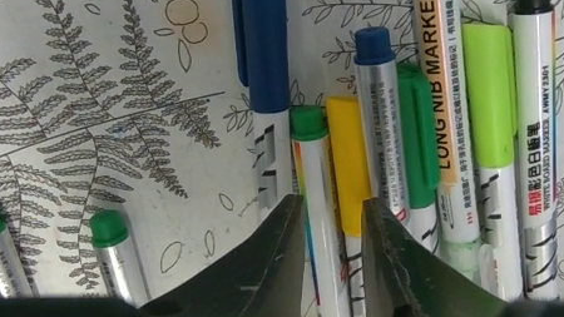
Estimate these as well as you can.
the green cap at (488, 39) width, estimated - 0.5 in
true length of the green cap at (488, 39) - 1.6 in
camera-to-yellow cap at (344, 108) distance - 5.8 in
